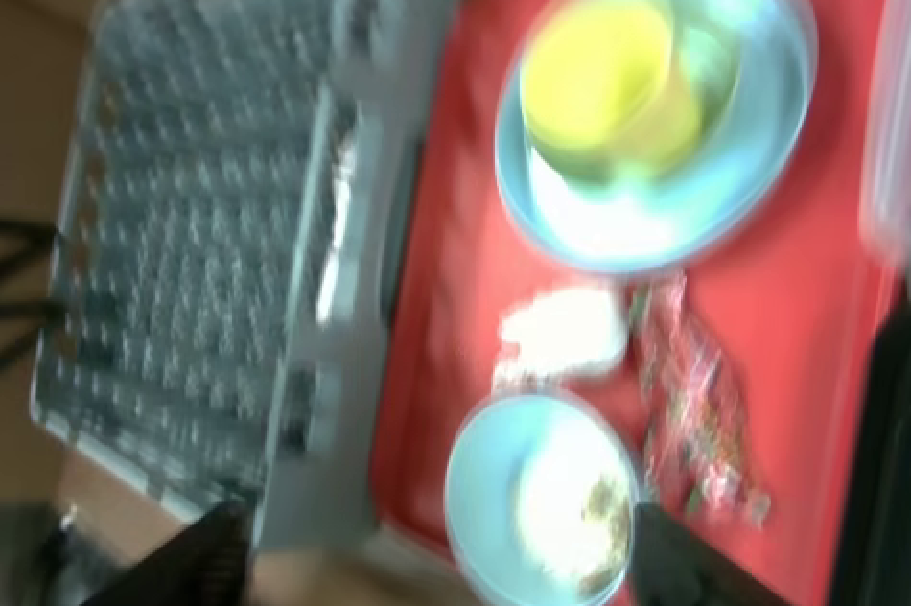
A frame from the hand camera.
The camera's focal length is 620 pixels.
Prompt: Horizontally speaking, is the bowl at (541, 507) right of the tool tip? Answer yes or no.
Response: yes

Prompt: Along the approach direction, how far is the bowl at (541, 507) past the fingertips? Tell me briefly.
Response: Estimated 21.3 cm.

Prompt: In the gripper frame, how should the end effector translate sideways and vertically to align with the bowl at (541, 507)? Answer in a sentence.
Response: You'd move 5.9 cm right and 19.2 cm down.

